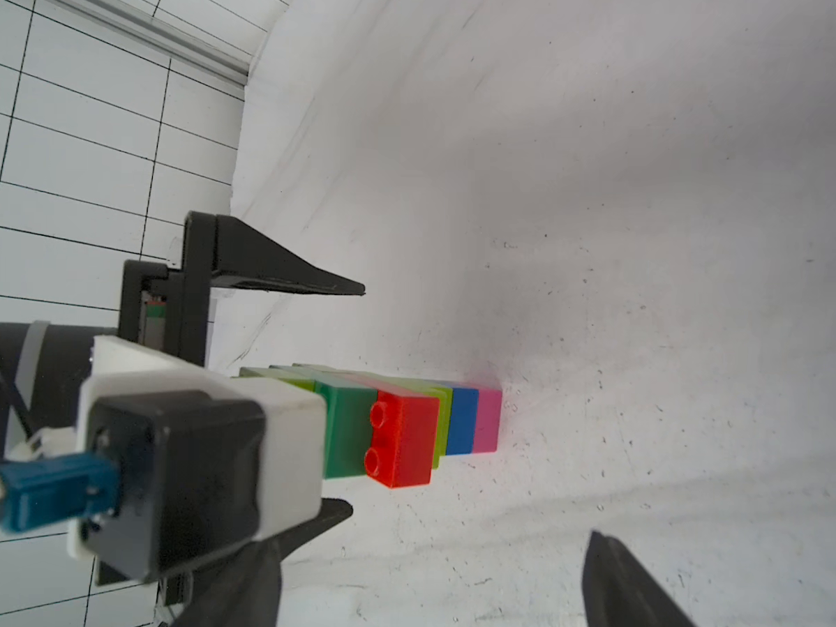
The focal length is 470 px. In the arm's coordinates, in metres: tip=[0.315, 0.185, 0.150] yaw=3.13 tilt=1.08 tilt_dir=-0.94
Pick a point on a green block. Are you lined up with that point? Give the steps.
Green block: at (349, 398)
Spot straight below the gripper: (694, 521)
Gap right in the image ≈ -0.075 m
Gap up in the image ≈ 0.041 m
Image right, in the arm's axes = (cos(yaw), sin(yaw)) = (cos(3.13), sin(3.13)) = (-1.000, 0.012)
Image up, in the arm's axes = (-sin(yaw), cos(yaw)) = (-0.012, -1.000)
Move = gap right * image right + gap up * image up = -0.075 * (-1.000, 0.012) + 0.041 * (-0.012, -1.000) = (0.075, -0.042) m
Goal = tip + move = (0.315, 0.185) + (0.075, -0.042) = (0.390, 0.143) m
Length of the move = sqrt(0.075^2 + (-0.042)^2) = 0.086 m
Lined up (within 0.02 m)? 0.086 >= 0.02, so no
